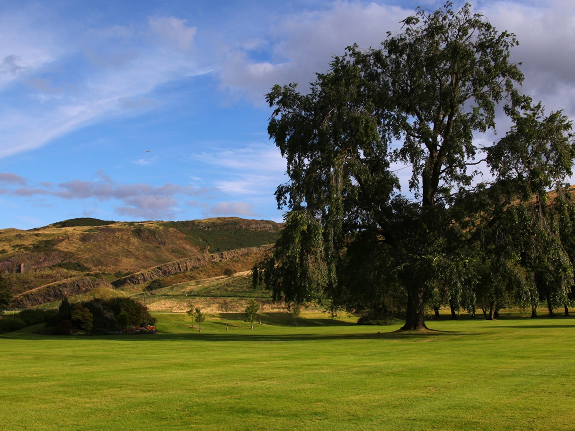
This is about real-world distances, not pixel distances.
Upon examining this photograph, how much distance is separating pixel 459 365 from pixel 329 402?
6.39 m

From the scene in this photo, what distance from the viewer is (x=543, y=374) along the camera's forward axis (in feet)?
36.5

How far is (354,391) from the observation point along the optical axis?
930cm

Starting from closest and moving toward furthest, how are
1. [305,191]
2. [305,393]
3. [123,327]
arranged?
1. [305,393]
2. [305,191]
3. [123,327]

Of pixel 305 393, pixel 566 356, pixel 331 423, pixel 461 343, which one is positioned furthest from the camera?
pixel 461 343

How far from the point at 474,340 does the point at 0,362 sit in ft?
60.7

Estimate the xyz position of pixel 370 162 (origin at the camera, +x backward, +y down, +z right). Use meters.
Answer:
(-29.43, -2.85, 4.53)

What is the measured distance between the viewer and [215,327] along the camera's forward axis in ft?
153

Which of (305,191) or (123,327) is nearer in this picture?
(305,191)

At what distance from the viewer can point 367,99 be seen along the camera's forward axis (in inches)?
1145

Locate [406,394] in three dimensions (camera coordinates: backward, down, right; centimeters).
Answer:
(-897, 302, 200)

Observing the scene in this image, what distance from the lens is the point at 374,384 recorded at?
10.1 meters

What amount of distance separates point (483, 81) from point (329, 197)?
433 inches

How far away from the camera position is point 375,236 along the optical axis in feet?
97.2

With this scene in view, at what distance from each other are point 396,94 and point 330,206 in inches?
325

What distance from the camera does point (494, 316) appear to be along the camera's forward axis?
206 feet

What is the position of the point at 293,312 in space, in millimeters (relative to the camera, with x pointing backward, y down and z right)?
(-58910, 10707, 678)

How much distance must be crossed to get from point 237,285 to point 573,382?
6952cm

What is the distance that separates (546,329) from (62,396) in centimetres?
2962

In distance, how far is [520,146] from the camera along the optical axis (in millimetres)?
26058

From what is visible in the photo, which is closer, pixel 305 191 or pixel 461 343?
pixel 461 343

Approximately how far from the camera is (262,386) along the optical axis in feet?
32.7

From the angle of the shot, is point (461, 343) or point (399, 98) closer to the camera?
point (461, 343)
